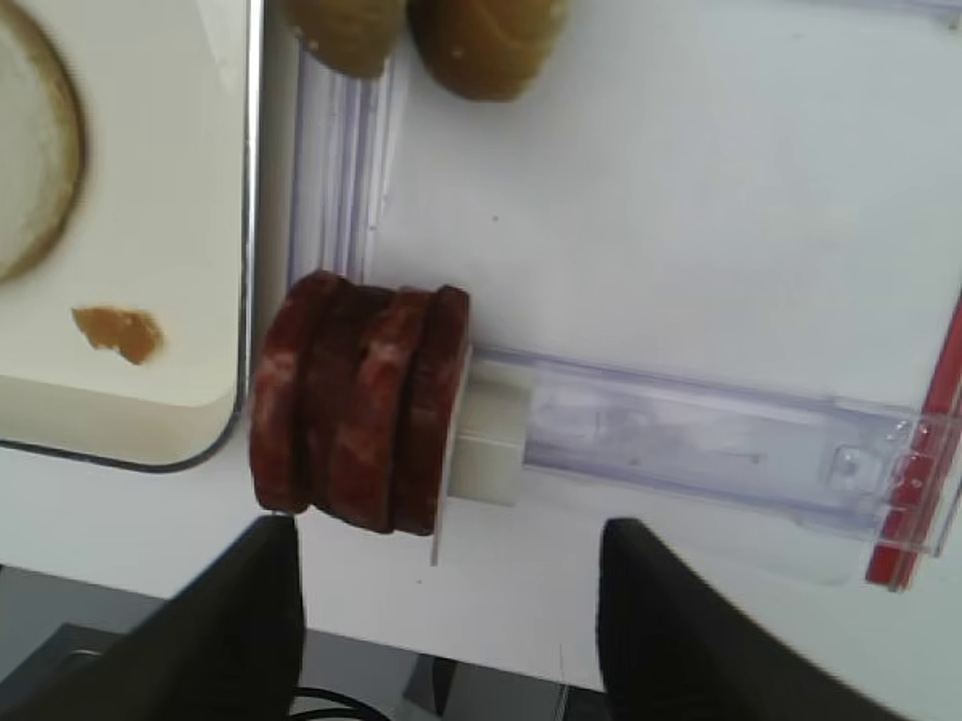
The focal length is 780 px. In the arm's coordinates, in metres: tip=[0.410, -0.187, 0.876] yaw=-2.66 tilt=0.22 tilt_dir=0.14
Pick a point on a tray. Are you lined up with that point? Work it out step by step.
Tray: at (166, 71)
Spot straight below the gripper: (510, 409)
Error right in the picture ≈ -0.098 m
Error up in the picture ≈ 0.076 m
Picture right, in the arm's axes = (cos(yaw), sin(yaw)) = (cos(-2.66), sin(-2.66)) = (-0.886, -0.463)
Picture up, in the arm's axes = (-sin(yaw), cos(yaw)) = (0.463, -0.886)
Move = error right × picture right + error up × picture up = -0.098 × (-0.886, -0.463) + 0.076 × (0.463, -0.886) = (0.122, -0.022) m
Goal = tip + move = (0.410, -0.187) + (0.122, -0.022) = (0.532, -0.209) m
Distance to move = √(0.122² + (-0.022)²) = 0.124 m
Lined up (within 0.02 m)? 0.124 ≥ 0.02, so no
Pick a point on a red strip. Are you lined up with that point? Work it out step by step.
Red strip: at (892, 567)
Spot straight below the gripper: (510, 409)
Error right in the picture ≈ 0.105 m
Error up in the picture ≈ -0.054 m
Picture right, in the arm's axes = (cos(yaw), sin(yaw)) = (cos(-2.66), sin(-2.66)) = (-0.886, -0.463)
Picture up, in the arm's axes = (-sin(yaw), cos(yaw)) = (0.463, -0.886)
Move = error right × picture right + error up × picture up = 0.105 × (-0.886, -0.463) + (-0.054) × (0.463, -0.886) = (-0.118, -0.001) m
Goal = tip + move = (0.410, -0.187) + (-0.118, -0.001) = (0.292, -0.188) m
Distance to move = √((-0.118)² + (-0.001)²) = 0.118 m
Lined up (within 0.02 m)? 0.118 ≥ 0.02, so no
